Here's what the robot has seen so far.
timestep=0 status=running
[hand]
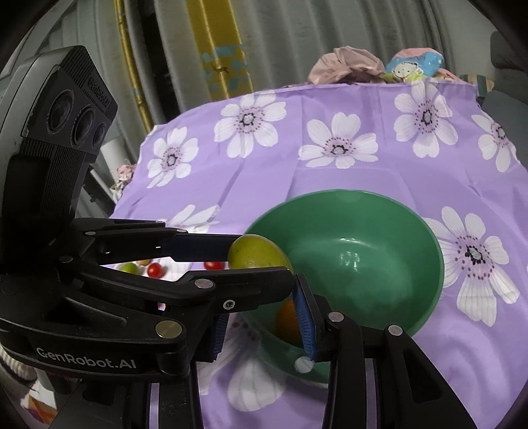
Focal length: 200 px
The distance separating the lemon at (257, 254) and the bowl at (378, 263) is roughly 19 cm.
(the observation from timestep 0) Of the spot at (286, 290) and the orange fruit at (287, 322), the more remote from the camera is the orange fruit at (287, 322).
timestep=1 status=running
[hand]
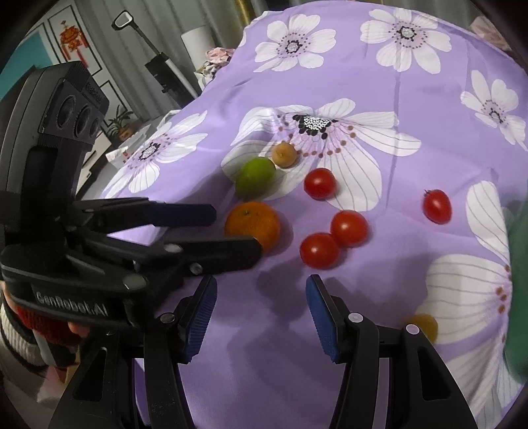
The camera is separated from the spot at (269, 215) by 15 cm.
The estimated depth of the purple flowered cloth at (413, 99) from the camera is 24 cm.
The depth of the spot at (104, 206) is 11 cm.
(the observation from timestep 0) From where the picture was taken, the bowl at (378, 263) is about 23 cm away.
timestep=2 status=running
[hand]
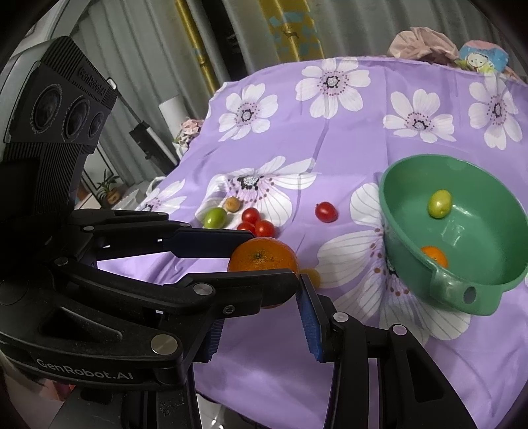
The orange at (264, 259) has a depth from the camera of 10 cm.
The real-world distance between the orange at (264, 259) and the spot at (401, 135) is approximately 50 cm.
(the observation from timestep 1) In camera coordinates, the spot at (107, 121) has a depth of 148 cm.
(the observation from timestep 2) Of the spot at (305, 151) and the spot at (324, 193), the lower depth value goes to the spot at (324, 193).
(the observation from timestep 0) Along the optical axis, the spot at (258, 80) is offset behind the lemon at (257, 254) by 78 cm.
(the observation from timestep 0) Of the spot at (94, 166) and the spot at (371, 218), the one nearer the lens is the spot at (371, 218).
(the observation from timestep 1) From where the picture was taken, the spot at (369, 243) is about 14 cm away.
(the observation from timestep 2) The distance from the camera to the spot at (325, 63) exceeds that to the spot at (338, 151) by 9 cm.
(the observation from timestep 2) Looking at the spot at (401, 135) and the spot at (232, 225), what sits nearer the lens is the spot at (232, 225).
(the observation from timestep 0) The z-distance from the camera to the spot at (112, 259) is 10 cm.
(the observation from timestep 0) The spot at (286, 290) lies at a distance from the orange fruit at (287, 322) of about 9 cm.
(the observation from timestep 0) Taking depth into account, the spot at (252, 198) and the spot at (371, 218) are 26 cm apart.
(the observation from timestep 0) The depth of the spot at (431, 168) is 40 cm.
